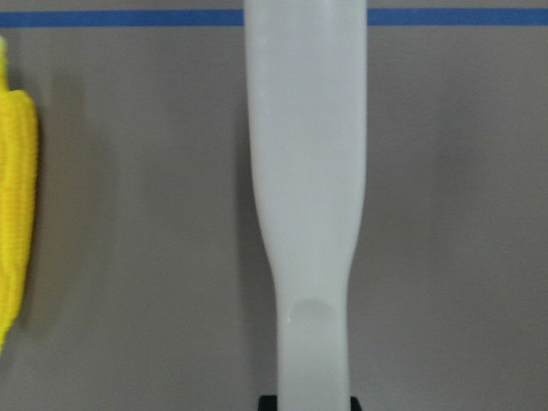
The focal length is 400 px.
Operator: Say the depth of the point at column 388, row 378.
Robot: Depth: 25.2 centimeters.
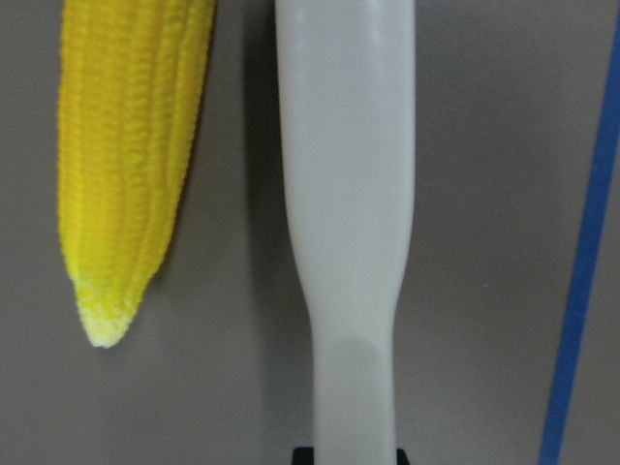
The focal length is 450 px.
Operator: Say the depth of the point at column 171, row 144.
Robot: Depth: 17.0 centimeters.
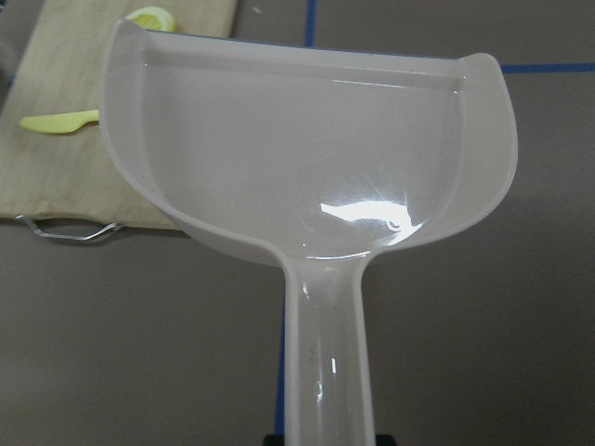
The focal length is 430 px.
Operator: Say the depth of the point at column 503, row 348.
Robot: Depth: 36.0 centimeters.
